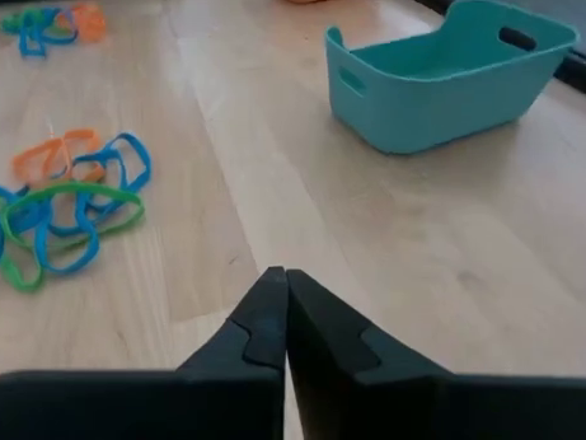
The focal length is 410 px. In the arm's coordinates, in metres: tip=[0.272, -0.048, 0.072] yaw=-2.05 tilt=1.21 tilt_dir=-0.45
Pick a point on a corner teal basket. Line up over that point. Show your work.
Corner teal basket: at (427, 88)
Spot straight below the gripper: (295, 410)
Offset right in the image ≈ 0.087 m
Offset up in the image ≈ 0.150 m
Image right, in the arm's axes = (cos(yaw), sin(yaw)) = (cos(-2.05), sin(-2.05)) = (-0.461, -0.887)
Image up, in the arm's axes = (-sin(yaw), cos(yaw)) = (0.887, -0.461)
Move = offset right · image right + offset up · image up = 0.087 · (-0.461, -0.887) + 0.150 · (0.887, -0.461) = (0.093, -0.146) m
New position = tip + move = (0.272, -0.048) + (0.093, -0.146) = (0.365, -0.194) m
Length of the move = √(0.093² + (-0.146)²) = 0.173 m
Lined up before moving (within 0.02 m)? 0.173 ≥ 0.02, so no
